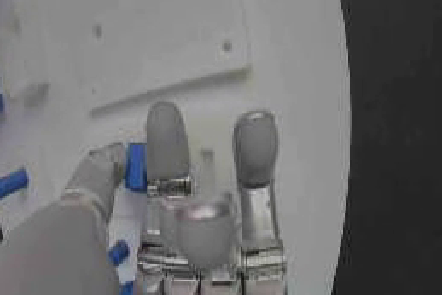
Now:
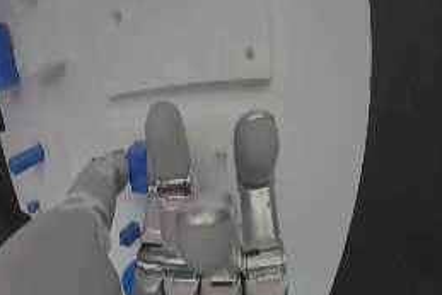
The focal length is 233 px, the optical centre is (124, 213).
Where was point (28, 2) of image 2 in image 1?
[12, 25]
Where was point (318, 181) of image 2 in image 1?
[306, 165]
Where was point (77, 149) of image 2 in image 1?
[61, 170]
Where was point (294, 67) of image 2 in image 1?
[270, 55]
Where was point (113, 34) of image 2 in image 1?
[94, 48]
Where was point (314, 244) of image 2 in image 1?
[310, 233]
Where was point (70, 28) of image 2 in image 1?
[53, 48]
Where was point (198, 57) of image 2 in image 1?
[177, 57]
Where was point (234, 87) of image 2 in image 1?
[214, 84]
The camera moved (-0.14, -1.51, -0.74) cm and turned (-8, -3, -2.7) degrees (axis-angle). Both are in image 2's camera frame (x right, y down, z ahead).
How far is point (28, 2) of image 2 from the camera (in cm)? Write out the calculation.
In image 1: (12, 25)
Lens distortion: too large to triangulate
Depth ≈ 15.8 cm
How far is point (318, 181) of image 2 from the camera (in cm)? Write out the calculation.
In image 1: (306, 165)
Lens distortion: too large to triangulate
Depth ≈ 9.8 cm
